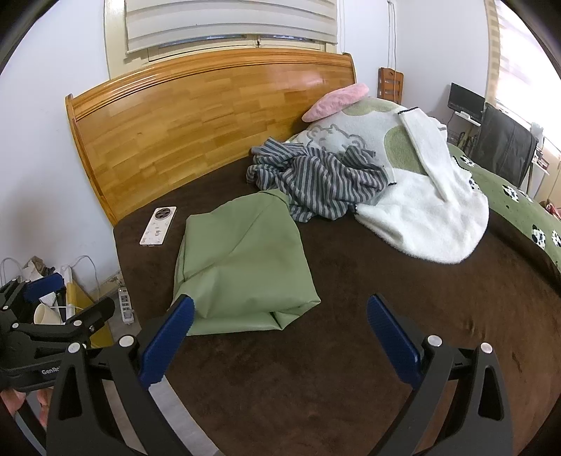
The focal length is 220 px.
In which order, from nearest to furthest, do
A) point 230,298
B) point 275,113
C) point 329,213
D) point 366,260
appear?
point 230,298 < point 366,260 < point 329,213 < point 275,113

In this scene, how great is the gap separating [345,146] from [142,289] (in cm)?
79.8

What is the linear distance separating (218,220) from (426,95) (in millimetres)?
2285

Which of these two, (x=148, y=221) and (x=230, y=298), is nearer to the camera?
(x=230, y=298)

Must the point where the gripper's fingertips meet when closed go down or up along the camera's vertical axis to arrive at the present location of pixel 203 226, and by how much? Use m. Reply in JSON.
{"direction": "up", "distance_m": 0.056}

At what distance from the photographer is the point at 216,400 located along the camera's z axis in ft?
0.91

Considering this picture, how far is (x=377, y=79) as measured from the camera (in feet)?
4.63

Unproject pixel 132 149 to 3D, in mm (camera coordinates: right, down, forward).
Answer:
(-470, -276, 538)

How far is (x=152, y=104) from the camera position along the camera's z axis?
513 millimetres

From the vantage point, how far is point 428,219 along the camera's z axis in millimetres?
550

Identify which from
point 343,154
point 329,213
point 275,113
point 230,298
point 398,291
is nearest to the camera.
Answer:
point 230,298

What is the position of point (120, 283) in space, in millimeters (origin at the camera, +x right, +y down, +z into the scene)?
(-784, 236, 847)

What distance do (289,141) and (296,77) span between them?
0.33 meters

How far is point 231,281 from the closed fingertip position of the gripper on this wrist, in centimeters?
23.4

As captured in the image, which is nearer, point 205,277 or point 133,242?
point 205,277

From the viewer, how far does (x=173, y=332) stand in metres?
0.09

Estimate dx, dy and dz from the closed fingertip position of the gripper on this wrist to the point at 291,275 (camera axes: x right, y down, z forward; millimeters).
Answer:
(20, 31, 235)

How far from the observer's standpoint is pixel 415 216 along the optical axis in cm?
56.7

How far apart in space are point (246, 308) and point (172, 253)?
28.5 cm

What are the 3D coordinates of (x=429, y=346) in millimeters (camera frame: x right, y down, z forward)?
(59, 44, 62)

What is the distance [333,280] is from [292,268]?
0.425ft

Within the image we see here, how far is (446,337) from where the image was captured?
0.33m

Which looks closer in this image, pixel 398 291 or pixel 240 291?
pixel 240 291

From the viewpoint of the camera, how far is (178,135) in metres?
0.63

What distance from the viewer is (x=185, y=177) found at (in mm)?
724

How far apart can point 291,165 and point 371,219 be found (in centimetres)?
30.3

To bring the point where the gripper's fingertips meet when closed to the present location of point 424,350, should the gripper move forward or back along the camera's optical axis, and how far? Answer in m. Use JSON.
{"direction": "back", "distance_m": 0.066}
